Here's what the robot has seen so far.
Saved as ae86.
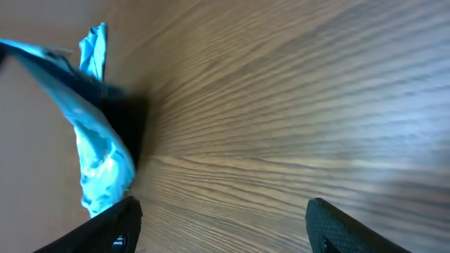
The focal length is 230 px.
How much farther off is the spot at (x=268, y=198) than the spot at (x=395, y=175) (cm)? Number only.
7.0
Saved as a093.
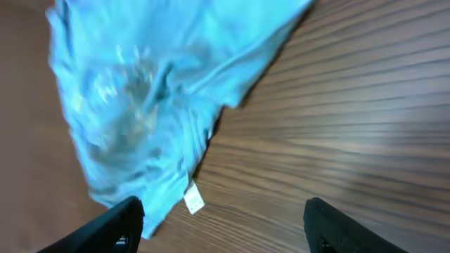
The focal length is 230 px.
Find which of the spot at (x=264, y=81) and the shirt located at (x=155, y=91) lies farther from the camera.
shirt located at (x=155, y=91)
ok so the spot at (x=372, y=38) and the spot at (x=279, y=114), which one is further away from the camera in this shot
spot at (x=279, y=114)
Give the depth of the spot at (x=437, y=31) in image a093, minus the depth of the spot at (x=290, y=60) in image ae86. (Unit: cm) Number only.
-7.6
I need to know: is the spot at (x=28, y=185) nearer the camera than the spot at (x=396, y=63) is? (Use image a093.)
no
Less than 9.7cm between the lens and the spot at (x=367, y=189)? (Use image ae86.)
no
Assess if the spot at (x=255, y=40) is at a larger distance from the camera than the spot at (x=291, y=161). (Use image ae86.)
yes
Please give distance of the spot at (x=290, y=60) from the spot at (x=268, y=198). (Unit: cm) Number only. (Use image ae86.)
13.6
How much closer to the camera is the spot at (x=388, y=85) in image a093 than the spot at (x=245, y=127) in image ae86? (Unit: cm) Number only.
9.7
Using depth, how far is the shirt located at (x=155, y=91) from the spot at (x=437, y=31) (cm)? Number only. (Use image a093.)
27.4
